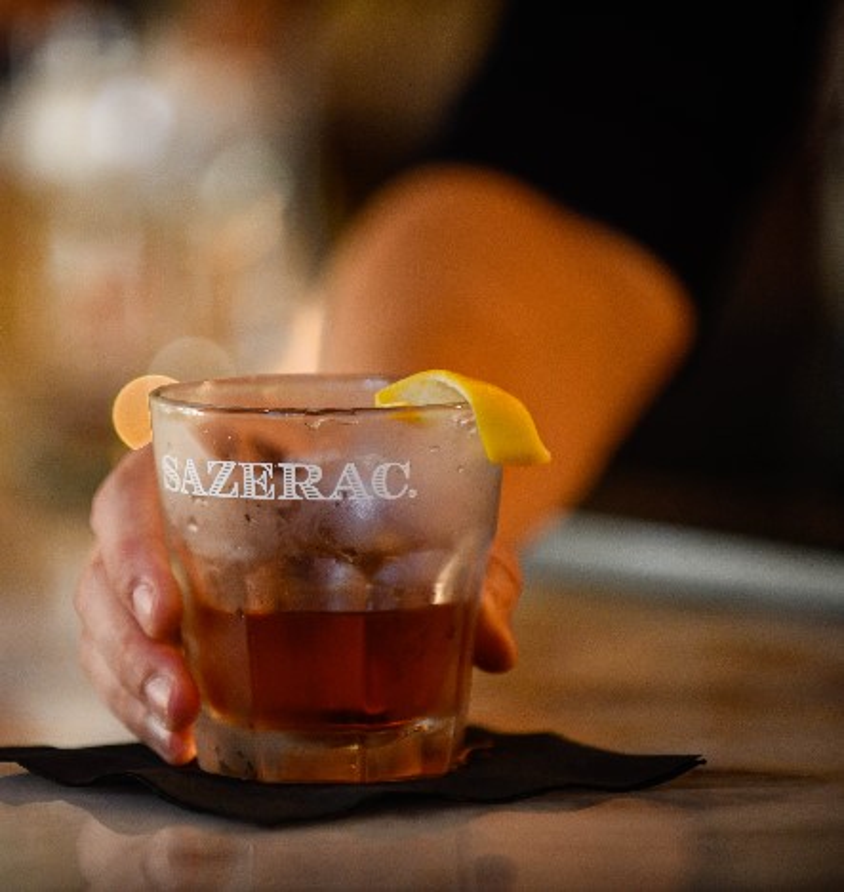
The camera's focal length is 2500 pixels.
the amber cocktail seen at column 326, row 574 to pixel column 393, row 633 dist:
24 mm
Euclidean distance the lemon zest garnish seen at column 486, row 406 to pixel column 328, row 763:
95 mm
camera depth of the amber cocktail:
602 mm
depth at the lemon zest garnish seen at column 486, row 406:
607 mm
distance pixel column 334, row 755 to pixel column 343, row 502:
63 mm
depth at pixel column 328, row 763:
608 mm
